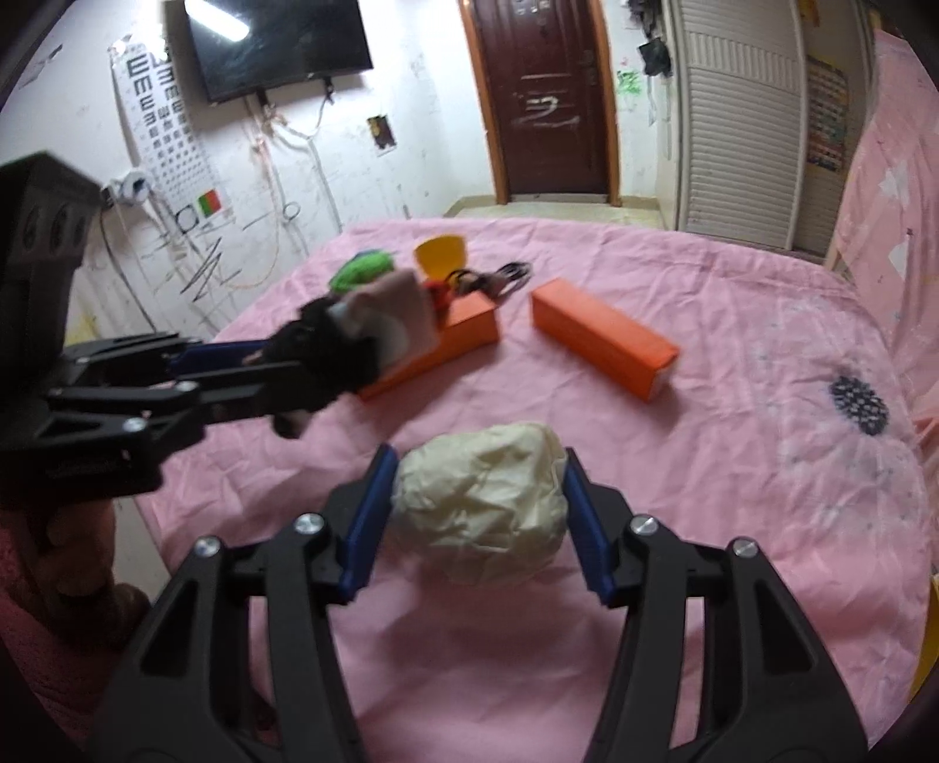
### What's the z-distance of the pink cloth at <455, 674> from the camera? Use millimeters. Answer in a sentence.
That's 89 mm.

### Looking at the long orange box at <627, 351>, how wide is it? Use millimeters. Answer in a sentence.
I'd put it at 31 mm.

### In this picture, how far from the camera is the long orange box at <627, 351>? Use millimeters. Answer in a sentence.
The depth is 160 mm.

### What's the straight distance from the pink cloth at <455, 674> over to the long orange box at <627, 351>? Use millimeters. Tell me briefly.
Straight line: 153 mm.

